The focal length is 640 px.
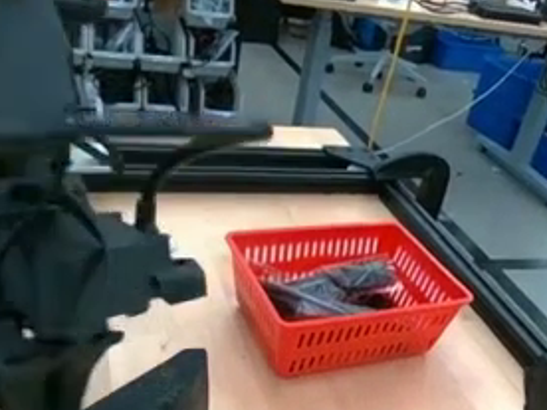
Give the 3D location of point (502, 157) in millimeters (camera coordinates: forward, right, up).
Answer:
(3185, 1146, 234)

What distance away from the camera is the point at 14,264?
0.263 metres

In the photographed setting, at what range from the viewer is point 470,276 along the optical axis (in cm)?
55.1

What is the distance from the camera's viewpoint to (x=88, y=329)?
0.880ft

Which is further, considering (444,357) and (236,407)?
(444,357)

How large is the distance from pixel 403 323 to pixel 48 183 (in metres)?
0.259

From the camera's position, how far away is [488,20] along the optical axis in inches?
94.88

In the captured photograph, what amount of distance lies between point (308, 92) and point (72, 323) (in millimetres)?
2553

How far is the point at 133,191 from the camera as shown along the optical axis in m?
0.617

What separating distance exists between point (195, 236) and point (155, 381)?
477 mm

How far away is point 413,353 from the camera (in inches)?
18.10

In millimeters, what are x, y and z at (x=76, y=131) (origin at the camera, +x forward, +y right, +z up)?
(227, -68, 25)

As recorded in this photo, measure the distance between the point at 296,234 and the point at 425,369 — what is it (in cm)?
14.1

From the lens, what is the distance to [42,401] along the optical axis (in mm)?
289

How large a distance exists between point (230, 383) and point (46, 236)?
0.646ft

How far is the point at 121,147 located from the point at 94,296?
425mm

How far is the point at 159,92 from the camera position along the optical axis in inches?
92.71

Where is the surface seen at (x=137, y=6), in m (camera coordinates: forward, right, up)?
(2.162, -0.436, 0.636)

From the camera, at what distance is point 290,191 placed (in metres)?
0.665
